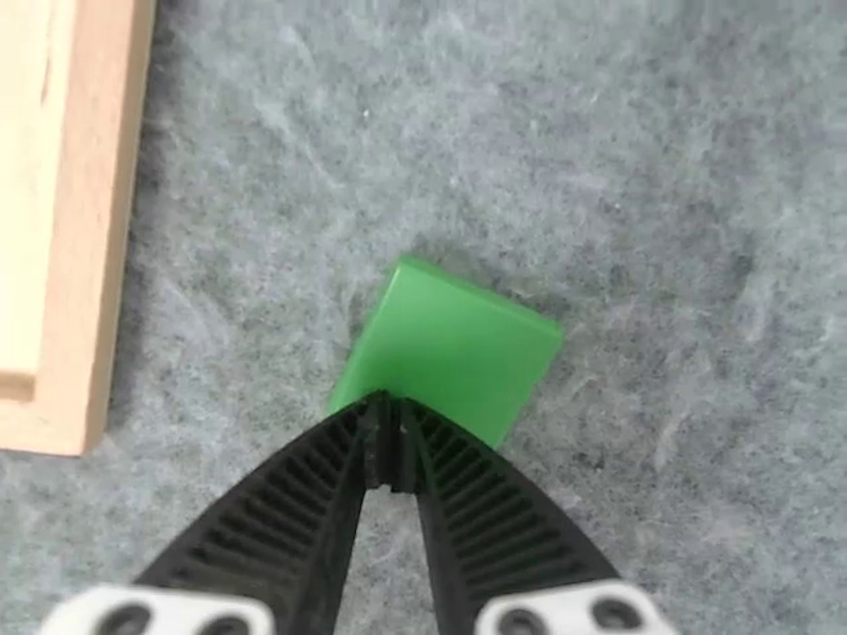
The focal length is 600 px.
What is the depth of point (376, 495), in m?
0.13
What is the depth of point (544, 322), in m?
0.12
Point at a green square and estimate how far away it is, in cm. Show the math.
Location: (447, 344)
Endpoints: (364, 329), (523, 404)
Span in the image = √((523 − 364)² + (404 − 329)²) = 176 px
Physical span ≈ 3.6 cm
Distance = focal length × physical span ÷ span in the image = 600 × 3.6 ÷ 176 = 12.3 cm
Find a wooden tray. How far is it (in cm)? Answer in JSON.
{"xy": [72, 53], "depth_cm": 10.1}
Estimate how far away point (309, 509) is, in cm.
9.1
